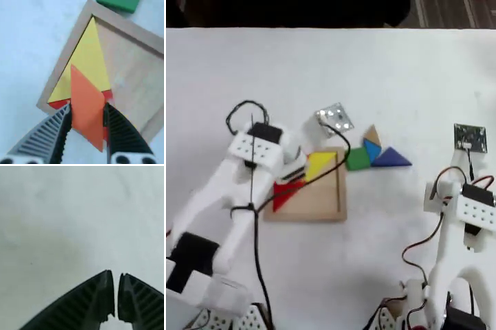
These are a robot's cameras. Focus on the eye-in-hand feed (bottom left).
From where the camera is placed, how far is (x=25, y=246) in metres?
0.162

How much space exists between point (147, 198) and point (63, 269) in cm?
5.5

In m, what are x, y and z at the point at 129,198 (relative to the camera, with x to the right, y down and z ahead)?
(0.023, -0.024, 0.153)

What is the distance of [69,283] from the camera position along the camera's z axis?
6.42 inches

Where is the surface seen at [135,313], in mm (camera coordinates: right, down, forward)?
(18, 22, 105)

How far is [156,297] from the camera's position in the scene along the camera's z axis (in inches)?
4.40

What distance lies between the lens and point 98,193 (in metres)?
0.154

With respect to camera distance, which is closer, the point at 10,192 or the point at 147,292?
the point at 147,292

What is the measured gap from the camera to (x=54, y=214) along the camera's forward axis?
0.158m

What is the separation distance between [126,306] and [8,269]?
7.2cm

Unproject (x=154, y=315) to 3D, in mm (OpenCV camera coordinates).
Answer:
(24, 22, 102)

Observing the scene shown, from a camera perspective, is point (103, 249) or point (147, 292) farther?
point (103, 249)

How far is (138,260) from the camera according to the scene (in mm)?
158

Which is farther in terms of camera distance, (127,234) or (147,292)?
(127,234)

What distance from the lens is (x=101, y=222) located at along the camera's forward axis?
0.156m

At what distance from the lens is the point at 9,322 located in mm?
171

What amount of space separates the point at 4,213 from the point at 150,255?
0.245 feet

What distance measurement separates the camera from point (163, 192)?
0.151m

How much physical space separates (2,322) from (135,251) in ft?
0.253

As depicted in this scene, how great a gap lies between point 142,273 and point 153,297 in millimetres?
47

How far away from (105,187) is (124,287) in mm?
56
